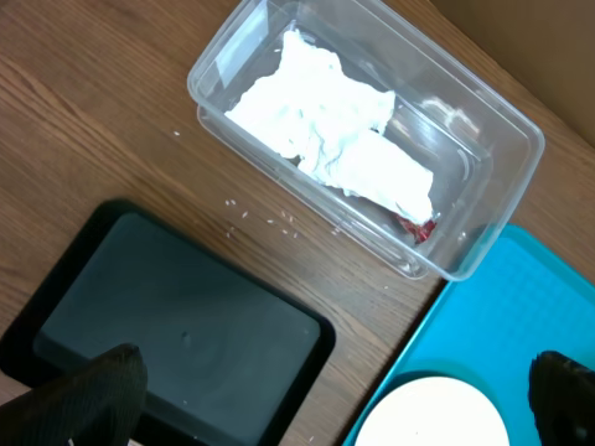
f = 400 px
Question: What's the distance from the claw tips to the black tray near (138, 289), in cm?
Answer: 38.2

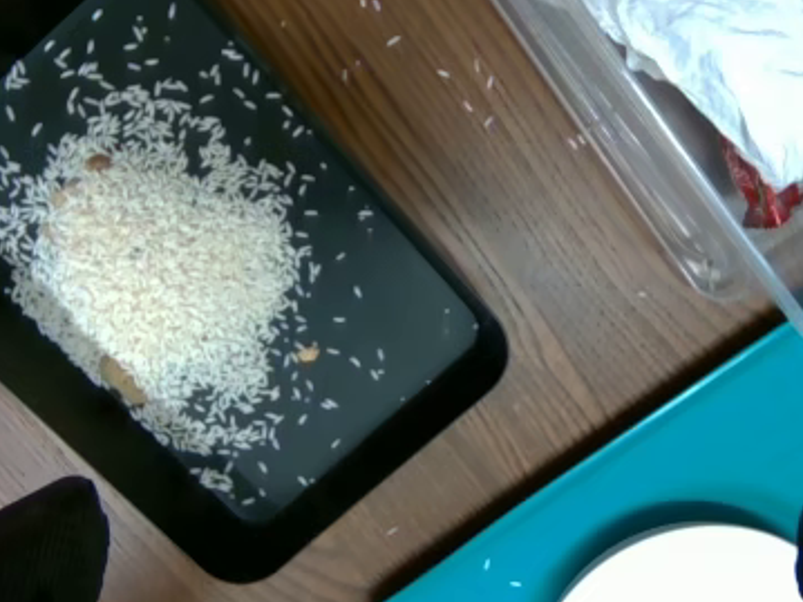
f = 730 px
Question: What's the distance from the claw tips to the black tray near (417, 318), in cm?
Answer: 27.8

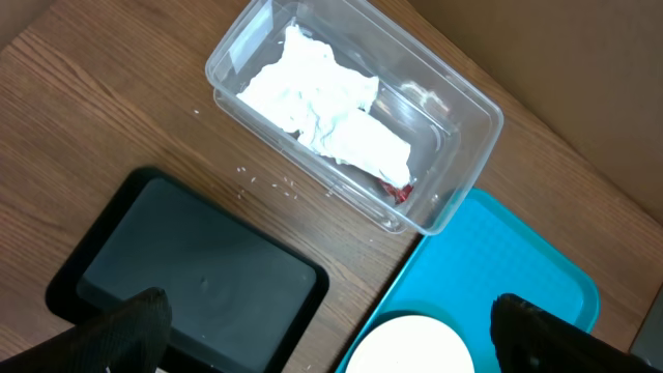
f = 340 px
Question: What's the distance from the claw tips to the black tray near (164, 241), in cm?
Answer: 38.2

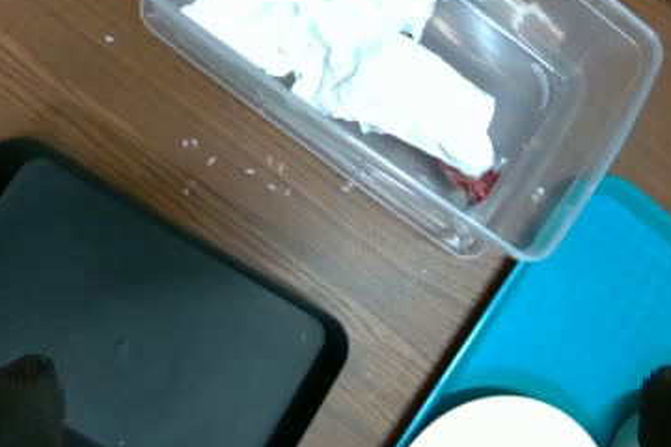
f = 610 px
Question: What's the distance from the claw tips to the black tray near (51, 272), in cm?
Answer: 38.3

